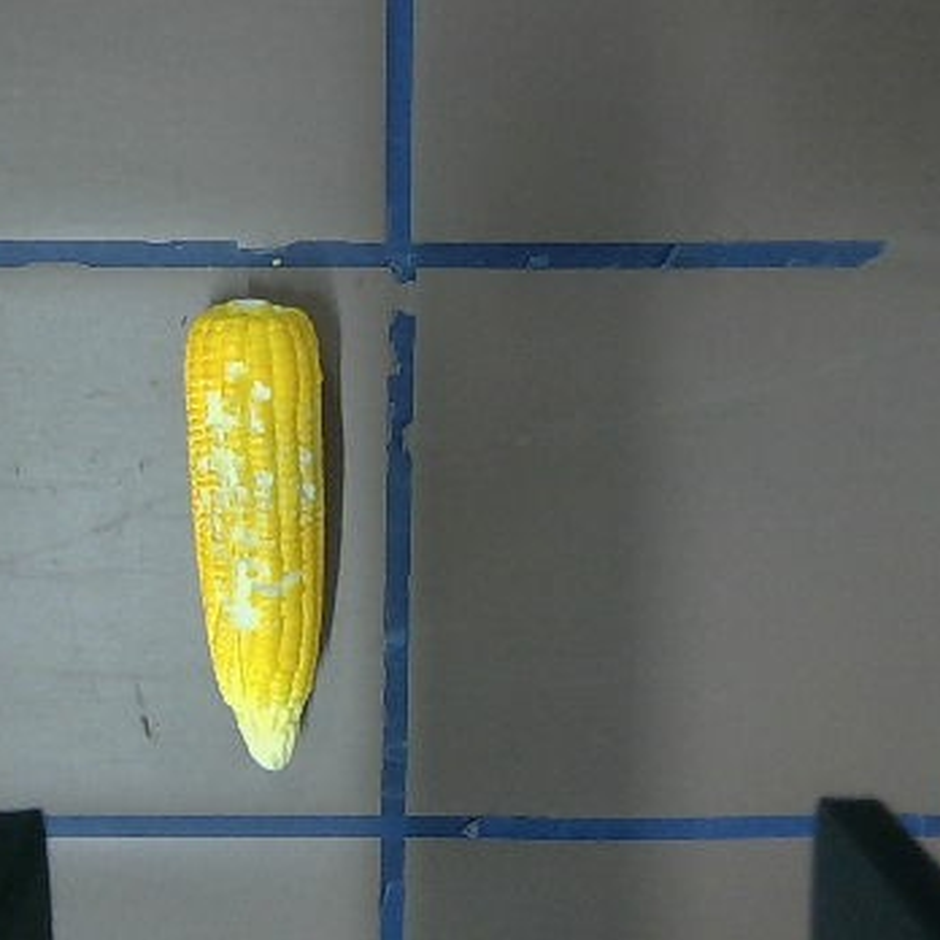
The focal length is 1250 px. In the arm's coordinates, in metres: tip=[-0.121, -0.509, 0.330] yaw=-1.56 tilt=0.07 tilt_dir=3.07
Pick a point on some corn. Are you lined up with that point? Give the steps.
Corn: at (252, 374)
Going straight down, the gripper lands at: (359, 384)
Error right in the picture: about -0.040 m
Error up in the picture: about 0.011 m
Picture right, in the arm's axes = (cos(yaw), sin(yaw)) = (cos(-1.56), sin(-1.56)) = (0.011, -1.000)
Picture up, in the arm's axes = (-sin(yaw), cos(yaw)) = (1.000, 0.011)
Move = error right * picture right + error up * picture up = -0.040 * (0.011, -1.000) + 0.011 * (1.000, 0.011) = (0.011, 0.040) m
New position = tip + move = (-0.121, -0.509) + (0.011, 0.040) = (-0.110, -0.469) m
Distance to move = sqrt(0.011^2 + 0.040^2) = 0.041 m
Lined up (within 0.02 m)? 0.041 >= 0.02, so no
